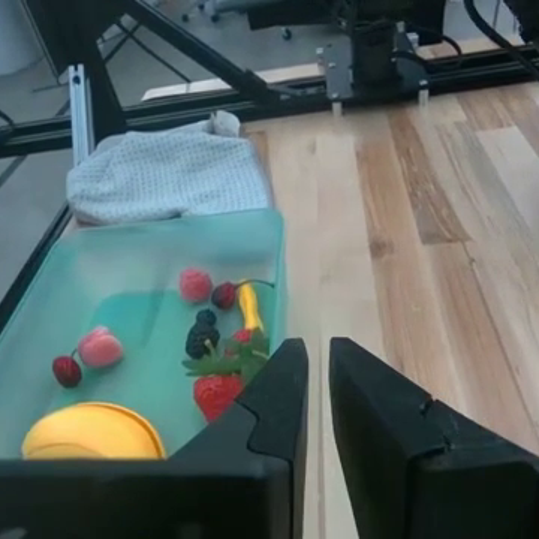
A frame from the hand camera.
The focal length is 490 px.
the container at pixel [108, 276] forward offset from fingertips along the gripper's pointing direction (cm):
29.6
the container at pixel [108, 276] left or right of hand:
left
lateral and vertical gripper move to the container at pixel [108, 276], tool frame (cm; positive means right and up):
-15.2, -9.6
